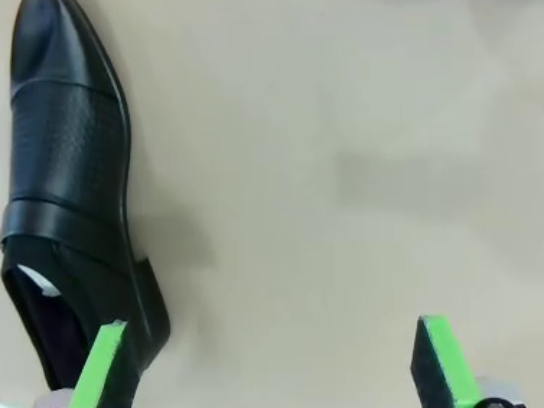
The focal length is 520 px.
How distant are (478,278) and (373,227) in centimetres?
7.0

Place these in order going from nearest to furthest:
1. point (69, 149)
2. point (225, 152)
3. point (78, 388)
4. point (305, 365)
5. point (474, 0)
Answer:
point (78, 388) → point (474, 0) → point (69, 149) → point (225, 152) → point (305, 365)

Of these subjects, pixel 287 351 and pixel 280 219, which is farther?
pixel 287 351

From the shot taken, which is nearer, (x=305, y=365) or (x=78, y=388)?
(x=78, y=388)

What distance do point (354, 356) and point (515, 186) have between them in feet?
0.49

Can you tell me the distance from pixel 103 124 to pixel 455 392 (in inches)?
10.30

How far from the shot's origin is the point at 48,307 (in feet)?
0.99

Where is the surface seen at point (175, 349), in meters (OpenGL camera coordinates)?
(-0.072, -0.110, -0.380)

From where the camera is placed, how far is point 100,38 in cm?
32.5

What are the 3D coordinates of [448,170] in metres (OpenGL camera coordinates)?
(0.096, 0.018, -0.276)

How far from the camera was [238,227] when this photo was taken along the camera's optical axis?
13.00 inches

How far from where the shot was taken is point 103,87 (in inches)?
12.07

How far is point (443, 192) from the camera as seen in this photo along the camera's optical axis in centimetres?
28.1

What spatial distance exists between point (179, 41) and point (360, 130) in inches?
4.81

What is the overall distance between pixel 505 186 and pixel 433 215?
44 millimetres

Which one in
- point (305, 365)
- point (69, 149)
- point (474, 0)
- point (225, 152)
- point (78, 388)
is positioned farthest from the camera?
point (305, 365)

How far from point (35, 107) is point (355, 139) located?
195 millimetres

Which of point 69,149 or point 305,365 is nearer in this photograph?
point 69,149

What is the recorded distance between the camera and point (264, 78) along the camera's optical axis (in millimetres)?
296

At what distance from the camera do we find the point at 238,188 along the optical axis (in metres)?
0.32

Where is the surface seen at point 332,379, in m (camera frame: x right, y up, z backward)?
(0.041, -0.119, -0.342)

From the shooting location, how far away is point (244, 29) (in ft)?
0.96

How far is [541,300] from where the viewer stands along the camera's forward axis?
27.8cm
